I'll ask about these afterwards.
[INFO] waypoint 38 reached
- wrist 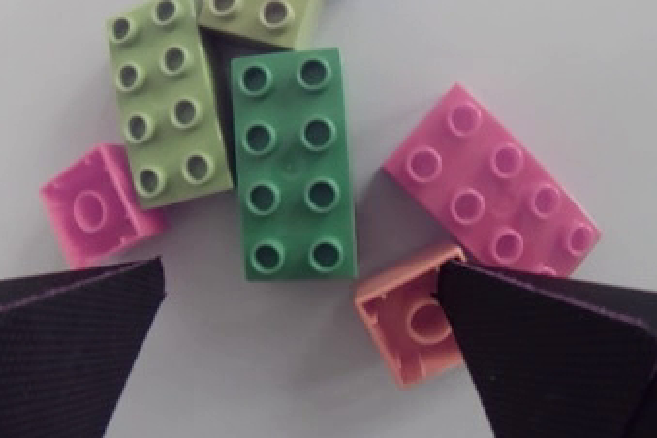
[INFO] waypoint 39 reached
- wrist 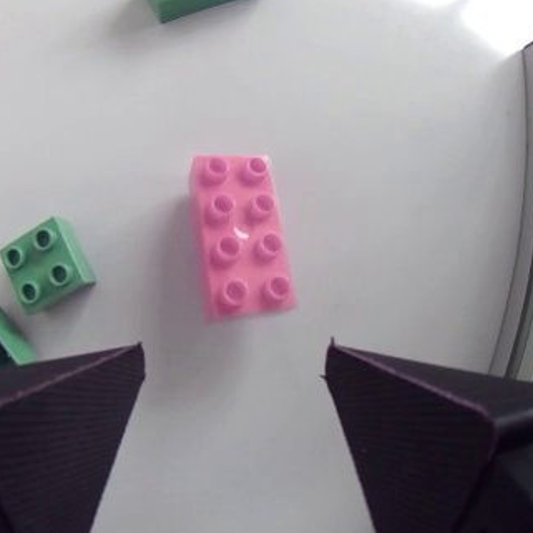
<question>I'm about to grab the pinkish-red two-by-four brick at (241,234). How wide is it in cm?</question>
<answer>3.3</answer>
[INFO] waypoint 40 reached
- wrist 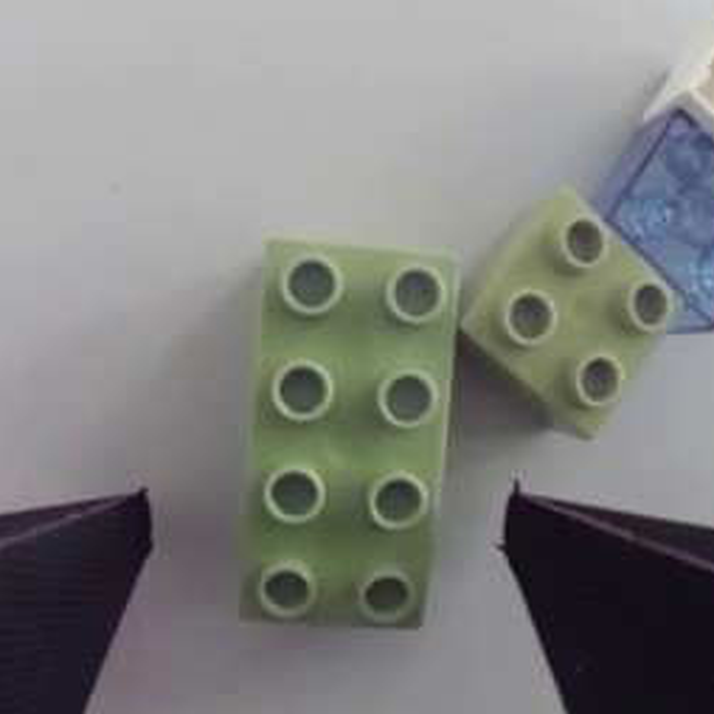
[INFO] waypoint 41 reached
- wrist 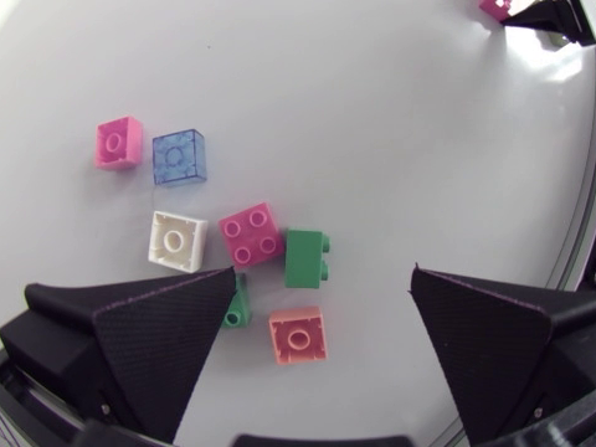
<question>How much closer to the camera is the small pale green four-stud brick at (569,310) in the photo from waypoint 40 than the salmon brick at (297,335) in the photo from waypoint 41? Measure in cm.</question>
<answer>5.7</answer>
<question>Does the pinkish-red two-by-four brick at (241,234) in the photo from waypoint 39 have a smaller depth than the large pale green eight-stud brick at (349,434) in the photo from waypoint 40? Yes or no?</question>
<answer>no</answer>
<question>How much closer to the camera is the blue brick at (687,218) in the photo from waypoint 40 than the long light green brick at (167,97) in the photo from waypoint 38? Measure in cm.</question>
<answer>2.2</answer>
